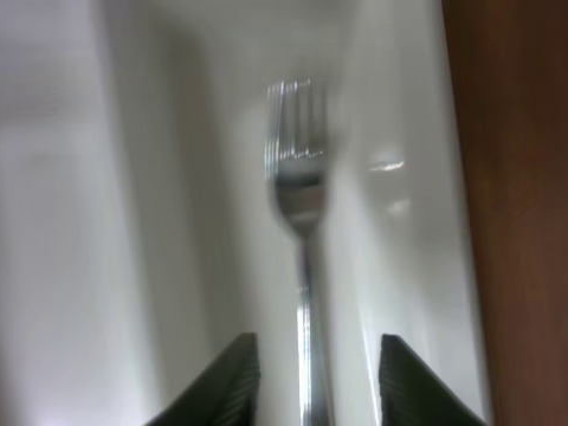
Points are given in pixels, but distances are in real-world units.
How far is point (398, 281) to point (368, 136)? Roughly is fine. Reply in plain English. approx 7 cm
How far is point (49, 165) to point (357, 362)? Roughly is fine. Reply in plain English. approx 17 cm
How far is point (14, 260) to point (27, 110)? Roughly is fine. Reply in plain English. approx 6 cm
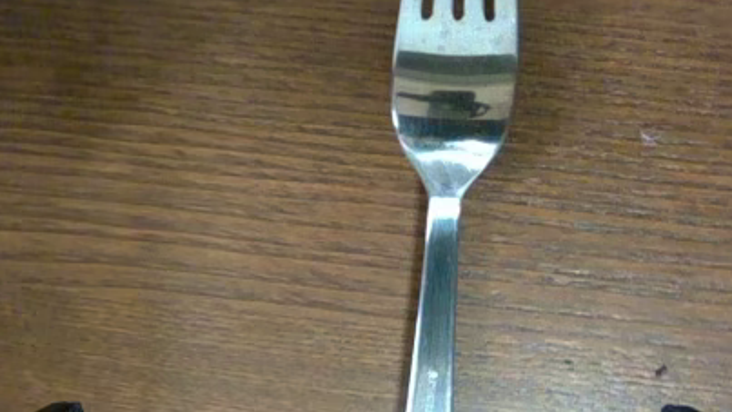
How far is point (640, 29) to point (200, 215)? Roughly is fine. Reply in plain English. approx 12 cm
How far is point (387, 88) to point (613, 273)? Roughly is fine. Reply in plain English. approx 7 cm
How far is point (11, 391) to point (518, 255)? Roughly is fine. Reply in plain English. approx 14 cm
